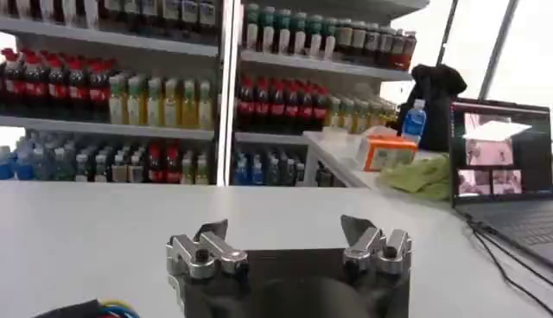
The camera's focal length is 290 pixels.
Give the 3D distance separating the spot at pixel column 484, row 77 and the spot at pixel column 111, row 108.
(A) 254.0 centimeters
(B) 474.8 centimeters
(A) 254.0 centimeters

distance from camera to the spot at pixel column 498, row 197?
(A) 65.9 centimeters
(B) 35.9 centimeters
(A) 65.9 centimeters

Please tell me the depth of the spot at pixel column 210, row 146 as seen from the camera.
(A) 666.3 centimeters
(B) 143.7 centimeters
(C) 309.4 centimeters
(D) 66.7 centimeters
(B) 143.7 centimeters

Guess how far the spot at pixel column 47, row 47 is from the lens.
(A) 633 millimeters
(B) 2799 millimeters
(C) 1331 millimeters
(C) 1331 millimeters

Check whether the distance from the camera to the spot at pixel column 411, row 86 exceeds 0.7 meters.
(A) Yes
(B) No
(A) Yes

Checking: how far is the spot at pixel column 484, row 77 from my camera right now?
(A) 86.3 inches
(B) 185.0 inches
(A) 86.3 inches

